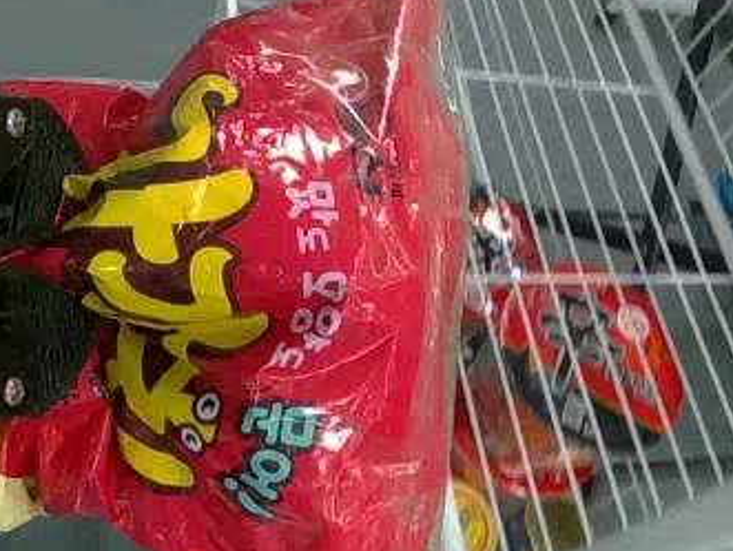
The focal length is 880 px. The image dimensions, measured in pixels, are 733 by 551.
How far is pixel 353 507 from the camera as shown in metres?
0.179

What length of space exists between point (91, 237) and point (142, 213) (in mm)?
10

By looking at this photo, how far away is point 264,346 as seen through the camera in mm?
168

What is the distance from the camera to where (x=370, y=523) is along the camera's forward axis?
0.598 ft

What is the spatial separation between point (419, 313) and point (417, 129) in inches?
1.63

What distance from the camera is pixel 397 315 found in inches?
6.99

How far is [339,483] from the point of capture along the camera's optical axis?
17.6 cm

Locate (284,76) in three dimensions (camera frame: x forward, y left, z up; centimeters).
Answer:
(18.1, 1.7, 4.2)

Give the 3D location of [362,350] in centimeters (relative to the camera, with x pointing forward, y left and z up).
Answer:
(17.4, 0.1, -1.5)

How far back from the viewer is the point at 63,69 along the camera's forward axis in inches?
57.26

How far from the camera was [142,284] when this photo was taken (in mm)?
160

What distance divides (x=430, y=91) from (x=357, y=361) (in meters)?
0.068

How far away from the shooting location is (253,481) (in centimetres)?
17.5

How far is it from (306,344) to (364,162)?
3.9cm
